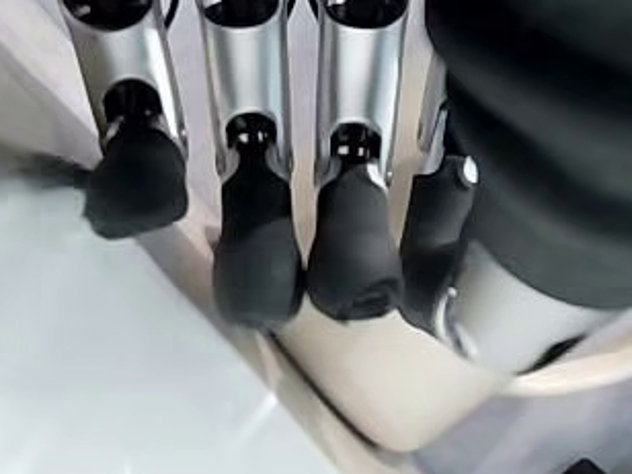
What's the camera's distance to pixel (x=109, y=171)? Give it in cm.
Estimated at 11.6 cm.
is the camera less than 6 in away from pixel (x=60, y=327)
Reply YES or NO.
YES
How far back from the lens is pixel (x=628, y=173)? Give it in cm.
Depth: 6.4 cm.
